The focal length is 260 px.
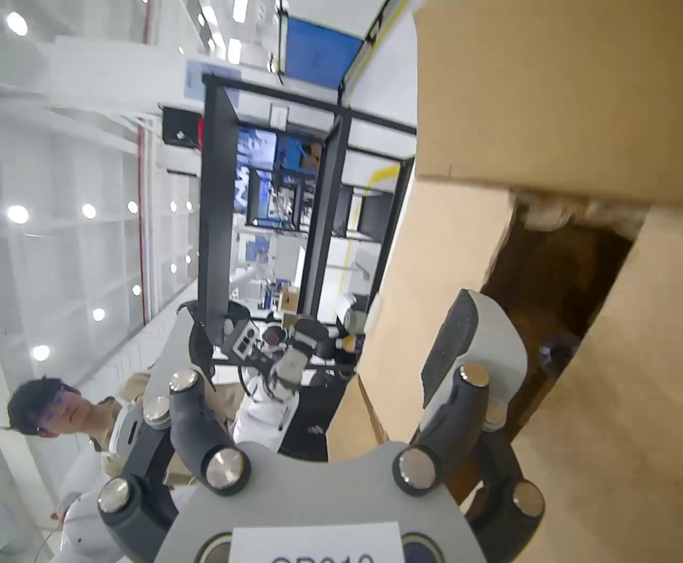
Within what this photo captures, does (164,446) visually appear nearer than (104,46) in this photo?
Yes

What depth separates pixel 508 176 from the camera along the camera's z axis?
12.5cm

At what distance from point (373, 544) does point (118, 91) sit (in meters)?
4.524

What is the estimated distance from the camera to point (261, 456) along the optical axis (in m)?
0.064

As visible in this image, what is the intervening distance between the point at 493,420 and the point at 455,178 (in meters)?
0.143

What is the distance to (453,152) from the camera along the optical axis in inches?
6.39

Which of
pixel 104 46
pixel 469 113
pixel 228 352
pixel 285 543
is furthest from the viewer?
pixel 104 46

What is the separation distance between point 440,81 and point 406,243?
12.2 centimetres

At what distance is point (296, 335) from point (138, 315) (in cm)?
677.6

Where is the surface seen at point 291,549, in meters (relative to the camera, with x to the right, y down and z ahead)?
(-0.009, 0.057, 0.051)

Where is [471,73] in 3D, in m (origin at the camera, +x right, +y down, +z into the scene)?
(0.079, -0.119, 0.140)

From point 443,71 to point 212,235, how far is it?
2.248 ft

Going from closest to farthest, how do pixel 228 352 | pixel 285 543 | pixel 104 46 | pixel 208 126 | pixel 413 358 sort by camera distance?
pixel 285 543
pixel 413 358
pixel 228 352
pixel 208 126
pixel 104 46

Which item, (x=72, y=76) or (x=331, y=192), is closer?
(x=331, y=192)

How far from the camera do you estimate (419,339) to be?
0.663 feet

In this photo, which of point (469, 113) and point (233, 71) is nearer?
point (469, 113)

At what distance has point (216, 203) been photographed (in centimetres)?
72.2

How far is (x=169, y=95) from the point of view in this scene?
3003mm

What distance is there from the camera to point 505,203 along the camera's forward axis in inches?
5.18

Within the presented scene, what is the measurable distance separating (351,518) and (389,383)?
200 millimetres

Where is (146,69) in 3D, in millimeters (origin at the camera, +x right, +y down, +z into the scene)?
(-2245, -2508, 2852)

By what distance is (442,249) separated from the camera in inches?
7.20

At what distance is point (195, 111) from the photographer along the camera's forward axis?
3120 millimetres
